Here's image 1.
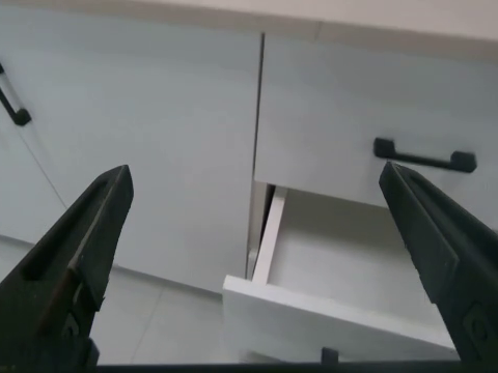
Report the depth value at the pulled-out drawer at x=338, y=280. 550 millimeters
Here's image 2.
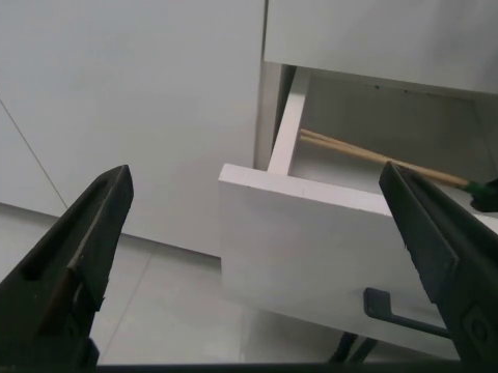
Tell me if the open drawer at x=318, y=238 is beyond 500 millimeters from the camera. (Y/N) N
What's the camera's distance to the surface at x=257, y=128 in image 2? 381 millimeters
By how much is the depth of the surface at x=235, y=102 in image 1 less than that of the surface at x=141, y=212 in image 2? 198 millimeters
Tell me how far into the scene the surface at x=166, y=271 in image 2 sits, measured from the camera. 641 millimeters
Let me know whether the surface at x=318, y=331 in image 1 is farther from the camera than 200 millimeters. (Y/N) Y
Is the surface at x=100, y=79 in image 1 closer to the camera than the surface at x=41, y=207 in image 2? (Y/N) Y
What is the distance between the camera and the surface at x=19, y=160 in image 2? 519 millimeters
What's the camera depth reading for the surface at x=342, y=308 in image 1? 356 millimeters
